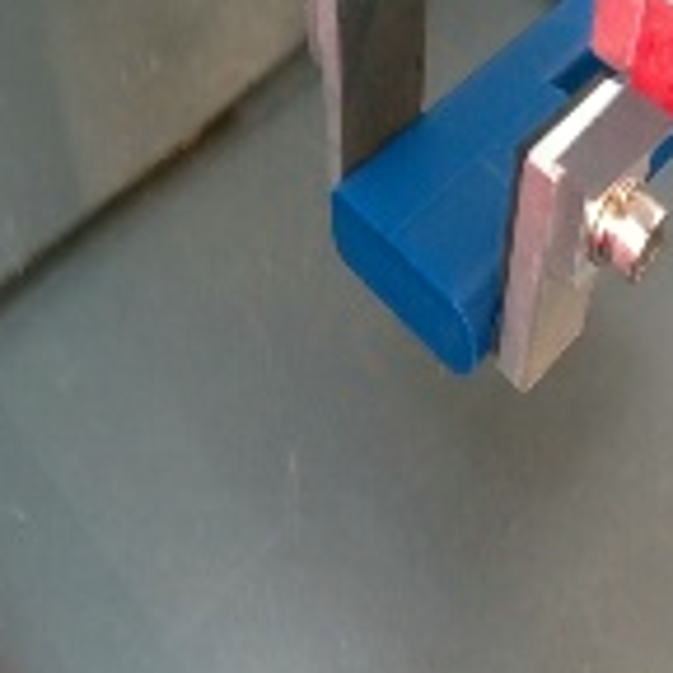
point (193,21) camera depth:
24cm
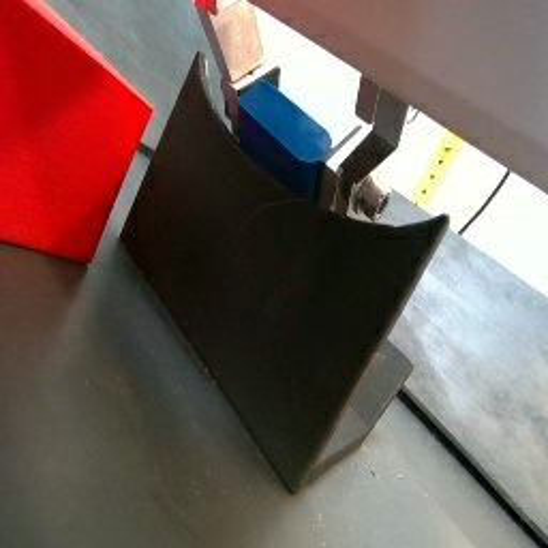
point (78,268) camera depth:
12cm
